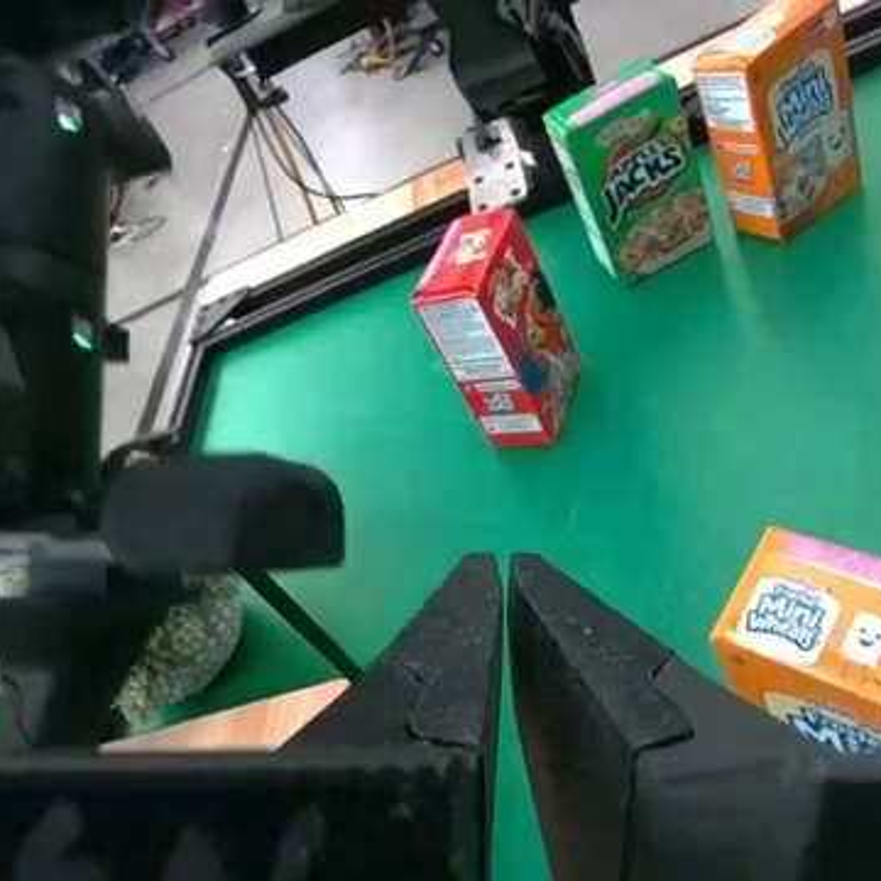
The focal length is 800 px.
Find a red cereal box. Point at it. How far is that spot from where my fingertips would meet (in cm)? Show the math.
Where the fingertips would meet: at (503, 586), depth: about 11.0 cm
Red cereal box: at (485, 307), depth: about 40.7 cm
Forward = object depth - fingertip depth = 40.7 - 11.0 = 29.7 cm
Right of the fingertips: about 1.8 cm
Down from the fingertips: about -9.1 cm
Total distance = sqrt(forward^2 + right^2 + down^2) = sqrt(29.7^2 + 1.8^2 + (-9.1)^2) = 31.1 cm
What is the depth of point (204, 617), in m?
0.420
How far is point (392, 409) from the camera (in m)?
0.568
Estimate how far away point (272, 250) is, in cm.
84.3
